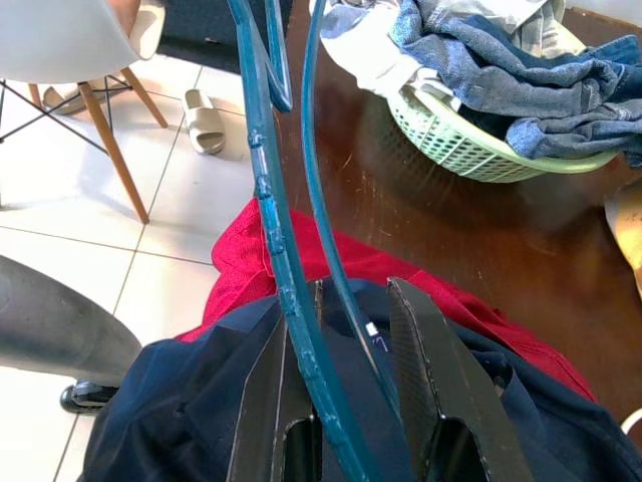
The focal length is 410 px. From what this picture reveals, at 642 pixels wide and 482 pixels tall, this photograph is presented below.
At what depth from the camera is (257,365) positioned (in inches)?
2.91

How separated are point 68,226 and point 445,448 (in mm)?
1153

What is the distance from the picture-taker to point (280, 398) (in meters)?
0.07

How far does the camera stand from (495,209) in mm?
385

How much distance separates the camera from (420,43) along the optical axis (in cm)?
29.6

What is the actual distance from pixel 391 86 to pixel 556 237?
22.3 centimetres

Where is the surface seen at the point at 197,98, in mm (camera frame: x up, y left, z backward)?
(420, 387, -1239)

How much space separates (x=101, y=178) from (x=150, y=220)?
0.636 feet

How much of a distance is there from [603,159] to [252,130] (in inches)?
13.84

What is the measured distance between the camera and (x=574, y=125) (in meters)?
0.30

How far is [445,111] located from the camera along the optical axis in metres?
0.29

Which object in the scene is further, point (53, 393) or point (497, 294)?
point (53, 393)

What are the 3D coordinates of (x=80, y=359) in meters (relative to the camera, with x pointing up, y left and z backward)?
(-0.146, 0.280, -0.460)

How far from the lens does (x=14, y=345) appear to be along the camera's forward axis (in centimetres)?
38.2

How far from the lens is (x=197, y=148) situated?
1.19 metres

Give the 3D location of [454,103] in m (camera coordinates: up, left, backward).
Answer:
(0.099, -0.102, -0.303)

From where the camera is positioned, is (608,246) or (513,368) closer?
(513,368)

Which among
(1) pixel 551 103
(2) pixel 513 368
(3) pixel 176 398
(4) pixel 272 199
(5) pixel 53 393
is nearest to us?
(4) pixel 272 199

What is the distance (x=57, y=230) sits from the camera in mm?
997

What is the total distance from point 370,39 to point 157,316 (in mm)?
829

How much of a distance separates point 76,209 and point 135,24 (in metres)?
0.51

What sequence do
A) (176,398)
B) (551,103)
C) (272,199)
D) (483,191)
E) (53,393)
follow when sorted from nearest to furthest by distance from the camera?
(272,199) → (176,398) → (551,103) → (483,191) → (53,393)

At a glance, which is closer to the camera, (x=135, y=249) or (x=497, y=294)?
(x=497, y=294)
